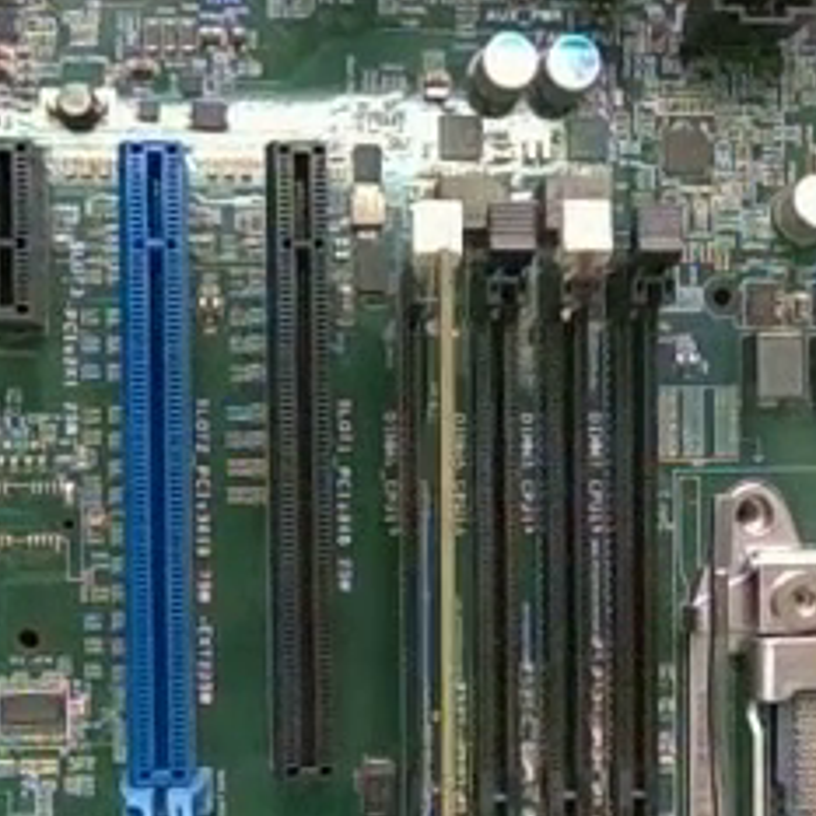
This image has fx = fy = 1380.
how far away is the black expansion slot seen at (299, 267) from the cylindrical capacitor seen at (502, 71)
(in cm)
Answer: 4 centimetres
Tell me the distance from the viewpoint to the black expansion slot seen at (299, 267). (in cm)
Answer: 20 centimetres
